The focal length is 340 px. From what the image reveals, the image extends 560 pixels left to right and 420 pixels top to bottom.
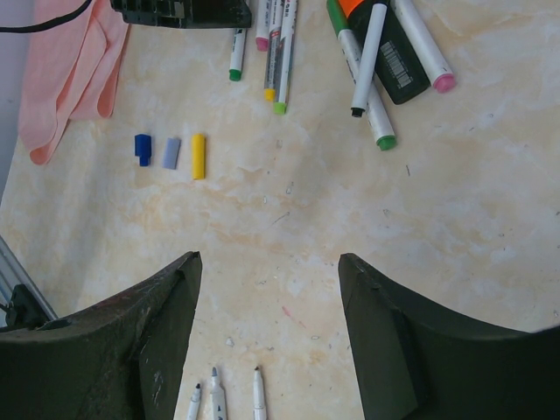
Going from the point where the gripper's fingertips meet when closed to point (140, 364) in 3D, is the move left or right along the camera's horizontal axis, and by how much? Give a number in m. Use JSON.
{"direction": "left", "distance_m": 0.030}

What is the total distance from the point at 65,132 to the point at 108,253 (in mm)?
195

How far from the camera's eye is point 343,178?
0.825ft

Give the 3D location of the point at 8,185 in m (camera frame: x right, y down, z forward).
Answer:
(-0.452, -0.045, 0.564)

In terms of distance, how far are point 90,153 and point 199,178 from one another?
0.204 m

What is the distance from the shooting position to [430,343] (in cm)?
6.5

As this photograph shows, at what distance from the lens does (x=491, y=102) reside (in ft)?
0.667

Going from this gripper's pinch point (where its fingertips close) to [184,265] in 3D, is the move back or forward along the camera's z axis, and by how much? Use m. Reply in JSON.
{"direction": "back", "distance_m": 0.025}

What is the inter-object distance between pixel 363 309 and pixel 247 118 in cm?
22.8

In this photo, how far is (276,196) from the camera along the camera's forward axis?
0.282 m

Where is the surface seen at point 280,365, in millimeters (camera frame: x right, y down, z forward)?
(0, 122, 274)

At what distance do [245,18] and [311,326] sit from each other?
25.8 centimetres

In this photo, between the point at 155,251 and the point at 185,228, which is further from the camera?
the point at 155,251

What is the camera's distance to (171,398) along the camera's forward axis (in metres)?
0.109

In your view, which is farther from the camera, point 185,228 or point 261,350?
point 185,228

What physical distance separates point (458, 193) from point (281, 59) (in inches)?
6.67

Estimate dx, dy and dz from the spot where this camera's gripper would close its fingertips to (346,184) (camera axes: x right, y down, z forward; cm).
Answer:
(5.2, -4.1, 10.1)

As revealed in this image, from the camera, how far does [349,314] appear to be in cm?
13.1

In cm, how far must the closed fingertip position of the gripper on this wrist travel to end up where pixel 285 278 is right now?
13.0

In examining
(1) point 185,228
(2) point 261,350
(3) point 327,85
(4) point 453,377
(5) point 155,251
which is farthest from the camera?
(5) point 155,251

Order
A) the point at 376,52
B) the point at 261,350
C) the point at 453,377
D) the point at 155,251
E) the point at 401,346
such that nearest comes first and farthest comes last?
1. the point at 453,377
2. the point at 401,346
3. the point at 376,52
4. the point at 261,350
5. the point at 155,251

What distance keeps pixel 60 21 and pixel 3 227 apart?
0.347 meters

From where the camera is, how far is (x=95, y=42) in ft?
1.405

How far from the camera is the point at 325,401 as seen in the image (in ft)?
0.828

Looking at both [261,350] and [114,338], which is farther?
[261,350]

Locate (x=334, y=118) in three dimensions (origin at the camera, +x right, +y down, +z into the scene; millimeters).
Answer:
(41, -71, 257)

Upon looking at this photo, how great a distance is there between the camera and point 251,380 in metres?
0.289
